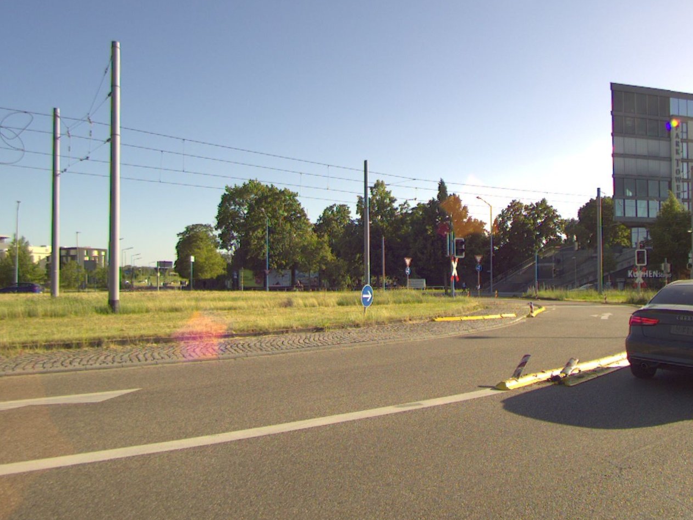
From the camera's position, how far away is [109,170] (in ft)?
58.9

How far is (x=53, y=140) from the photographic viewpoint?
24918mm

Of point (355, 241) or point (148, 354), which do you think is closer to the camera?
point (148, 354)

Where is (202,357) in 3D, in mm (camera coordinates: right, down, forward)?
(-2371, 1547, 9036)

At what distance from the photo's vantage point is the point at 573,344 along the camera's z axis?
10620 mm

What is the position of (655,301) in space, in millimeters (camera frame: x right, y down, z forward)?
(3842, 501, 6599)

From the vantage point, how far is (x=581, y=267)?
7678 cm

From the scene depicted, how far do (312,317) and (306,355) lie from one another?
409 cm

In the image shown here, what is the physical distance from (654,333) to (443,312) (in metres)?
9.70

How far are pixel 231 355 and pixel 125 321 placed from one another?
4658 mm

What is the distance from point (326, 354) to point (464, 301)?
42.7 feet

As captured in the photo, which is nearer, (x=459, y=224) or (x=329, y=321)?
(x=329, y=321)

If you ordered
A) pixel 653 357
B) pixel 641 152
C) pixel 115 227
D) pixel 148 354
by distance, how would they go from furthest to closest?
pixel 641 152 > pixel 115 227 > pixel 148 354 > pixel 653 357

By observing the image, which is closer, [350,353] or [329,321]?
[350,353]

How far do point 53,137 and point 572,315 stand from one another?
2306 centimetres

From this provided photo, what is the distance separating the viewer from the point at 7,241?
7082 centimetres

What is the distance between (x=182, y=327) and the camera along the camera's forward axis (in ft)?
36.4

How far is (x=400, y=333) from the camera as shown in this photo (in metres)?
11.8

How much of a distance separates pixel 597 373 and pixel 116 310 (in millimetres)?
13896

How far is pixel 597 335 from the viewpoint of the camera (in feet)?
40.4

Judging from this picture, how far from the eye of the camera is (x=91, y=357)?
8.52 meters

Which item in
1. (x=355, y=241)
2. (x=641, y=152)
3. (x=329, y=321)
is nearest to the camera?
(x=329, y=321)

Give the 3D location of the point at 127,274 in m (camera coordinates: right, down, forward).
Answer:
(-30.33, 2.00, 76.16)
